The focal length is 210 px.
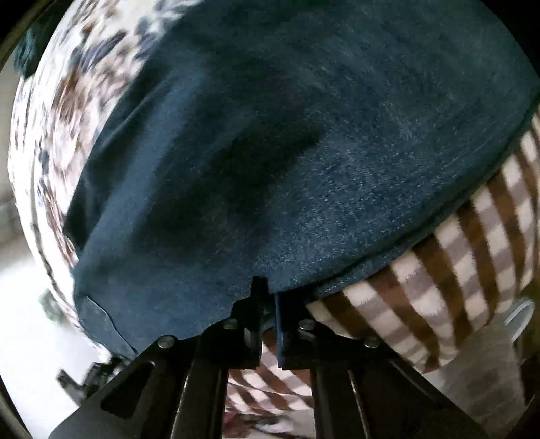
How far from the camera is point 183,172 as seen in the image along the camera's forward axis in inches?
3.91

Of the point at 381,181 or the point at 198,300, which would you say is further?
the point at 198,300

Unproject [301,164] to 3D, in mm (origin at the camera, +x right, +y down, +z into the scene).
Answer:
(15, -30, 93)

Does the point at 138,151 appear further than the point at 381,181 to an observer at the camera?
Yes

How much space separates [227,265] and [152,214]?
0.06 metres

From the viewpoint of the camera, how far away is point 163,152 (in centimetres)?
10.1

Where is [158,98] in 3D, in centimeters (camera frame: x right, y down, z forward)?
(-7.0, -8.4, 10.0)

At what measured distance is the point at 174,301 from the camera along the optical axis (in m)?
0.12

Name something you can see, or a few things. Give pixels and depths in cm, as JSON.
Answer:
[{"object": "jeans", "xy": [287, 142], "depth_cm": 8.9}]

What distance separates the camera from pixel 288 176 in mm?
95

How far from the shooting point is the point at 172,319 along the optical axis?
12.6cm

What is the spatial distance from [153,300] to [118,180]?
92 mm

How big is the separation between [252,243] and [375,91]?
3.90 inches

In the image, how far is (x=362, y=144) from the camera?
0.08 meters

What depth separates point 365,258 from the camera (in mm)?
87

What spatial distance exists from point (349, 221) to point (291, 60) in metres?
0.09

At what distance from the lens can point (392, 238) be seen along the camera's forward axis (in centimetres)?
7.9

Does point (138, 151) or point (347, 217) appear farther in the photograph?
point (138, 151)
